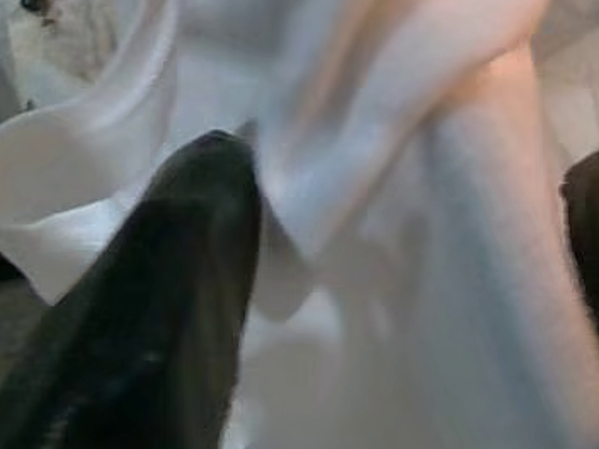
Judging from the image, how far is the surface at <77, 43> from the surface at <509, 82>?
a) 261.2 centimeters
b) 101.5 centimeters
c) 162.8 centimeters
b) 101.5 centimeters
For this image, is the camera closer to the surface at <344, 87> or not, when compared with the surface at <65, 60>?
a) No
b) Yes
b) Yes
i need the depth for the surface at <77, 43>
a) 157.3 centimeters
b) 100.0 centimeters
b) 100.0 centimeters
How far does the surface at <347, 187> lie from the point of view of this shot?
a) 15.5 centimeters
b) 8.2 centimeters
b) 8.2 centimeters
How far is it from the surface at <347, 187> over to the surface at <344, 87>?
1.2 centimeters
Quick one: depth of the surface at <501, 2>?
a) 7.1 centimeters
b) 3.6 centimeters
a) 7.1 centimeters
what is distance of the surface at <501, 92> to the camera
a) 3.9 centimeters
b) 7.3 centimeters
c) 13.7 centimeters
b) 7.3 centimeters
